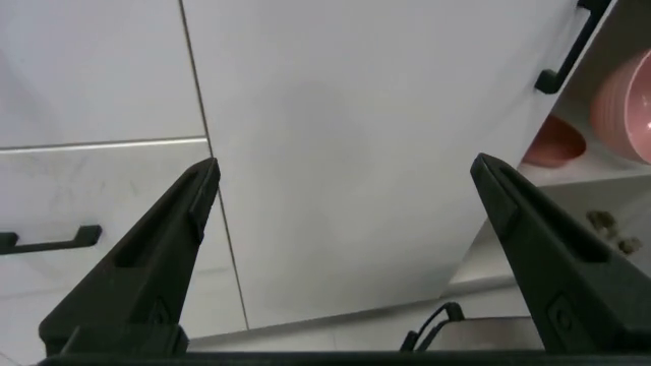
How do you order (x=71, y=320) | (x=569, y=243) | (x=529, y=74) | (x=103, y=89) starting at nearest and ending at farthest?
1. (x=71, y=320)
2. (x=569, y=243)
3. (x=103, y=89)
4. (x=529, y=74)

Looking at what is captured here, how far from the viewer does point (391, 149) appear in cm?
36.6

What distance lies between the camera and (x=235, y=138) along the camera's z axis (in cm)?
31.1

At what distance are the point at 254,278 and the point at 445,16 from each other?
0.390 m

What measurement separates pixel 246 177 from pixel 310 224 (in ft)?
0.370

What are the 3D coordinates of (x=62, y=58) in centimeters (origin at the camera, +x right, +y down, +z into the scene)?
(-19.3, -9.5, 24.0)

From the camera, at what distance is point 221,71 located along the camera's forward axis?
0.266m

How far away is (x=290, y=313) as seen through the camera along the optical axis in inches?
22.49

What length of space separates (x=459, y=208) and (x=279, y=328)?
1.459ft

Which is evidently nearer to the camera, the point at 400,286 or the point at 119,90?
the point at 119,90

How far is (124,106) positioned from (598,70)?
84.3 cm

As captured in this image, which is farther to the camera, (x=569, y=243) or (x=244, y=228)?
(x=244, y=228)

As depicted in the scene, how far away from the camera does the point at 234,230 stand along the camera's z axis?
39.5cm

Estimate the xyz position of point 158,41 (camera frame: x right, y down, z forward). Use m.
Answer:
(-0.124, -0.108, 0.242)

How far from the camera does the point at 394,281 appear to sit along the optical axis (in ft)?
1.888

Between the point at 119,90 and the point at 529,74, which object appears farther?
the point at 529,74

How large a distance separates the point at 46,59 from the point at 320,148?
0.229 m

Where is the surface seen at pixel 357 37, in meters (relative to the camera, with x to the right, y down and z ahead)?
(0.025, -0.124, 0.272)

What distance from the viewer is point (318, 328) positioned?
0.698 meters

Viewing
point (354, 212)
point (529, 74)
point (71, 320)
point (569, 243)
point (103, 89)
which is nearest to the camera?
point (71, 320)

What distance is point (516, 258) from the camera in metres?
0.106

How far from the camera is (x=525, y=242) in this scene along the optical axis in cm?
10.0

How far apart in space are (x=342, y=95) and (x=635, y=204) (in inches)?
26.61
